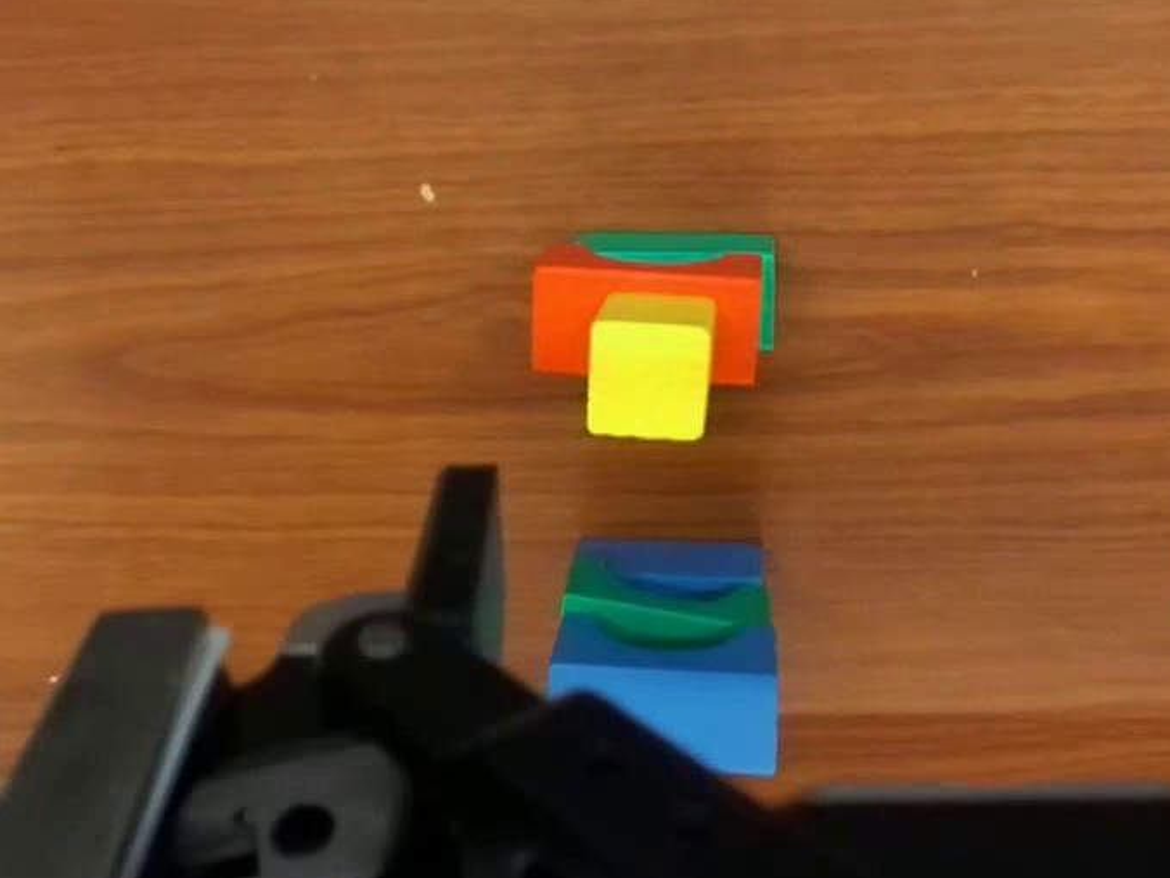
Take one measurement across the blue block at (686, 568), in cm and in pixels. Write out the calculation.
Real size ≈ 4.8 cm
Opposite edges: (604, 566), (761, 571)
Size in the image = √((761 − 604)² + (571 − 566)²) = 157 px
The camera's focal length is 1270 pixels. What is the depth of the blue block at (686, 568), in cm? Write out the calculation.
Depth = focal length × real size / size in the image = 1270 × 4.8 / 157 = 38.8 cm
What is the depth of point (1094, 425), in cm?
38.6
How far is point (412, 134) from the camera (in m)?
0.385
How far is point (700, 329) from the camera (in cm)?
30.0
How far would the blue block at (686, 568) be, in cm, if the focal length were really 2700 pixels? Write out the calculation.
Depth = focal length × real size / size in the image = 2700 × 4.8 / 157 = 82.5 cm
